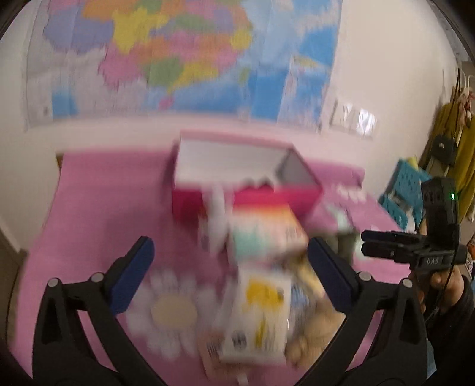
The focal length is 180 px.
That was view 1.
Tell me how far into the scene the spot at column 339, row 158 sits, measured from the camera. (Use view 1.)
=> ~54.4 centimetres
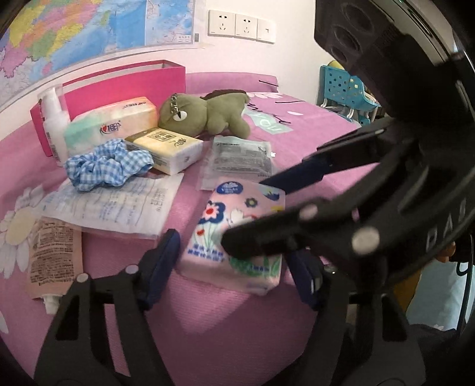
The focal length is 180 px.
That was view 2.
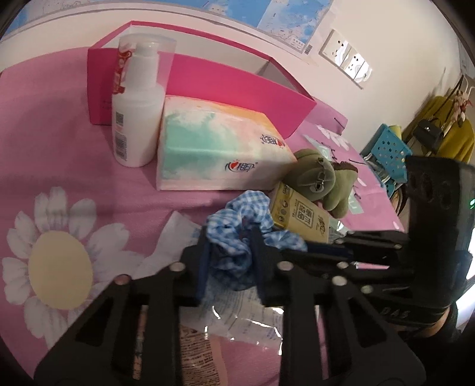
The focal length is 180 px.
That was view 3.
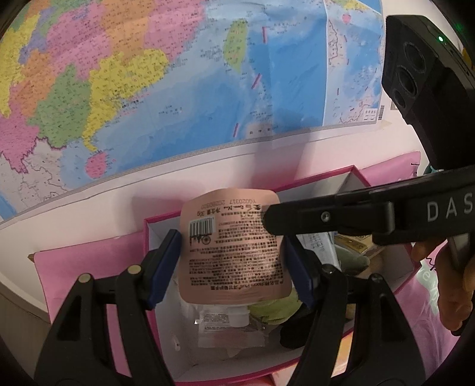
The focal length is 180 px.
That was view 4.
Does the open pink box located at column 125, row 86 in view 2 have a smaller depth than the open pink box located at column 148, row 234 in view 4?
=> no
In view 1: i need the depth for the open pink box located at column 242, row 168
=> ~46.7 centimetres
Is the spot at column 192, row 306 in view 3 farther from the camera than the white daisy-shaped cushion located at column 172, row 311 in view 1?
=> no
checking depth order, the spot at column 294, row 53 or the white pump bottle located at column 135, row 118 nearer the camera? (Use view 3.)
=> the white pump bottle located at column 135, row 118
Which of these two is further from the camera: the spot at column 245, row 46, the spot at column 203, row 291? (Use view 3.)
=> the spot at column 245, row 46
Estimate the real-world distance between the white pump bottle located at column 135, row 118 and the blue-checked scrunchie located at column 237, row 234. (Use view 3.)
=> ~11.1 centimetres
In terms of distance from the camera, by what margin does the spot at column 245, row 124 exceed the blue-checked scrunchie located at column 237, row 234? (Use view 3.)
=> ~4.8 centimetres
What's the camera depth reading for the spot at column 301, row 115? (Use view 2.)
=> ~41.0 centimetres
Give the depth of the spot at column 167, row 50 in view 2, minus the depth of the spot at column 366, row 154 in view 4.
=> 10.0 centimetres
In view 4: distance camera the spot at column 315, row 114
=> ~19.0 centimetres
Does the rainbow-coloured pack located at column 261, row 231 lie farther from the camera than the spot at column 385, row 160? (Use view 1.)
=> no
